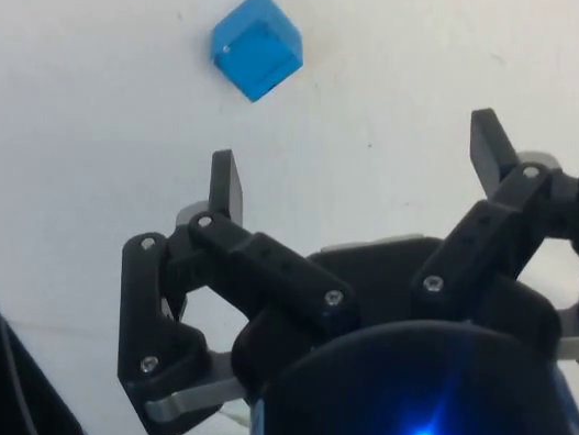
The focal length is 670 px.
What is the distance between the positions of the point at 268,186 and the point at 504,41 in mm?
237

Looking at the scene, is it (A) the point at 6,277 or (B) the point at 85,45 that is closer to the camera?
(B) the point at 85,45

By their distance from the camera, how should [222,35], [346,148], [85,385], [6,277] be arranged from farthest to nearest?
[85,385], [6,277], [346,148], [222,35]

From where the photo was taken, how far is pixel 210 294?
72.9 centimetres

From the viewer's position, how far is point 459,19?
0.533m

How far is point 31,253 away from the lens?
678mm

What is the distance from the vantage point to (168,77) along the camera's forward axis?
55.3cm

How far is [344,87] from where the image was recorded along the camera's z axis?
0.567 m

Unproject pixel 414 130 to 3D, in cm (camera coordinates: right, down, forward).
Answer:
(11.1, -7.7, 60.0)

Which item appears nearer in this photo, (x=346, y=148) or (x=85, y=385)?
(x=346, y=148)

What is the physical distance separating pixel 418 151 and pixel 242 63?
0.662ft

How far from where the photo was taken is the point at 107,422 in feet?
2.924

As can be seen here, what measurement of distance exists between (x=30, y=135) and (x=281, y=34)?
0.247 meters

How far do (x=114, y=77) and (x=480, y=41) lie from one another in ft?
0.973

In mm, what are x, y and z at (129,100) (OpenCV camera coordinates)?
(-136, -99, 566)

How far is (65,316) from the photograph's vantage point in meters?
0.745

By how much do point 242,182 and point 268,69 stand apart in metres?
0.155

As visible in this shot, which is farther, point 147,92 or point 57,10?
point 147,92

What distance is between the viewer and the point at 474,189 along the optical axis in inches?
25.51

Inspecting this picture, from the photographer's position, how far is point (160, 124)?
22.95 inches

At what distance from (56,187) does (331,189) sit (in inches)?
10.17

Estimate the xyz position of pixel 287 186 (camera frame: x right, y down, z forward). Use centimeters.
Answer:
(-0.2, -3.0, 63.4)

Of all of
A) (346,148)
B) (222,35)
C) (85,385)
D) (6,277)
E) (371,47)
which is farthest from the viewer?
(85,385)
